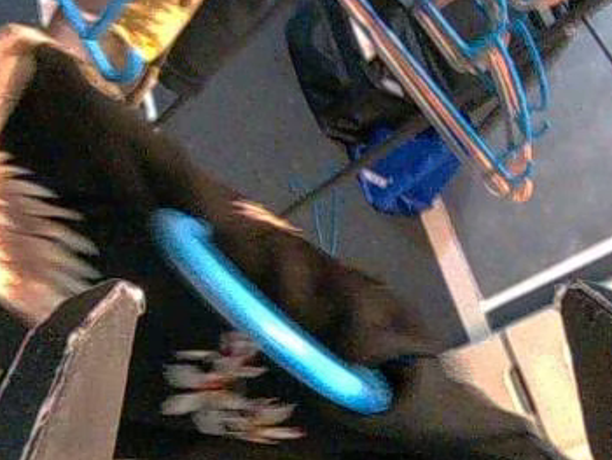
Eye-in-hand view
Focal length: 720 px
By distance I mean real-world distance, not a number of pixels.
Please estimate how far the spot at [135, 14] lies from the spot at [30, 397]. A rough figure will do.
48 cm
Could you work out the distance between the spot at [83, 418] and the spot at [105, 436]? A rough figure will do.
1 cm
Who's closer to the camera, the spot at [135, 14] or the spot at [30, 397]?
the spot at [30, 397]
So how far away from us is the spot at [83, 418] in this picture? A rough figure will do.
9 cm
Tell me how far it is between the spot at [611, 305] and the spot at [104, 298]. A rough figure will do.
7 cm
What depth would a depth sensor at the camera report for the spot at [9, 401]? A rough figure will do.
8 cm
